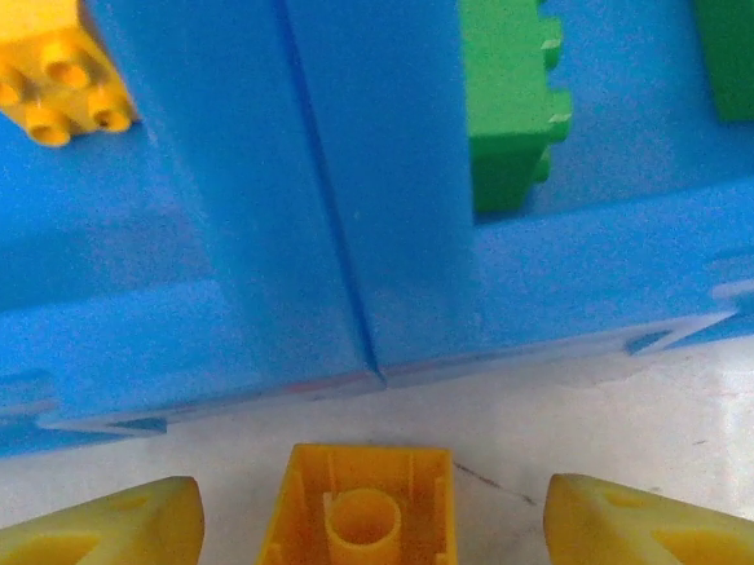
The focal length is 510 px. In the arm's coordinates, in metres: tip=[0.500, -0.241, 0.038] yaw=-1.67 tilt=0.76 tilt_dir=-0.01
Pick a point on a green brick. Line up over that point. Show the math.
Green brick: at (517, 115)
Going straight down, the gripper lands at: (372, 504)
Error right in the picture: about 0.028 m
Error up in the picture: about 0.064 m
Picture right, in the arm's axes = (cos(yaw), sin(yaw)) = (cos(-1.67), sin(-1.67)) = (-0.099, -0.995)
Picture up, in the arm's axes = (-sin(yaw), cos(yaw)) = (0.995, -0.099)
Move = error right * picture right + error up * picture up = 0.028 * (-0.099, -0.995) + 0.064 * (0.995, -0.099) = (0.061, -0.034) m
Goal = tip + move = (0.500, -0.241) + (0.061, -0.034) = (0.561, -0.275) m
Distance to move = sqrt(0.061^2 + (-0.034)^2) = 0.070 m
Lined up already (within 0.02 m)? 0.070 >= 0.02, so no
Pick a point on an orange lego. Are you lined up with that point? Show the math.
Orange lego: at (379, 517)
Going straight down, the gripper lands at: (372, 504)
Error right in the picture: about 0.001 m
Error up in the picture: about -0.002 m
Picture right, in the arm's axes = (cos(yaw), sin(yaw)) = (cos(-1.67), sin(-1.67)) = (-0.099, -0.995)
Picture up, in the arm's axes = (-sin(yaw), cos(yaw)) = (0.995, -0.099)
Move = error right * picture right + error up * picture up = 0.001 * (-0.099, -0.995) + (-0.002) * (0.995, -0.099) = (-0.002, -0.001) m
Goal = tip + move = (0.500, -0.241) + (-0.002, -0.001) = (0.498, -0.242) m
Distance to move = sqrt((-0.002)^2 + (-0.001)^2) = 0.002 m
Lined up (within 0.02 m)? 0.002 < 0.02, so yes
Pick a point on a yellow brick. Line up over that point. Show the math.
Yellow brick: at (34, 58)
Going straight down, the gripper lands at: (372, 504)
Error right in the picture: about -0.071 m
Error up in the picture: about 0.091 m
Picture right, in the arm's axes = (cos(yaw), sin(yaw)) = (cos(-1.67), sin(-1.67)) = (-0.099, -0.995)
Picture up, in the arm's axes = (-sin(yaw), cos(yaw)) = (0.995, -0.099)
Move = error right * picture right + error up * picture up = -0.071 * (-0.099, -0.995) + 0.091 * (0.995, -0.099) = (0.098, 0.062) m
Goal = tip + move = (0.500, -0.241) + (0.098, 0.062) = (0.598, -0.179) m
Distance to move = sqrt(0.098^2 + 0.062^2) = 0.116 m
Lined up already (within 0.02 m)? 0.116 >= 0.02, so no
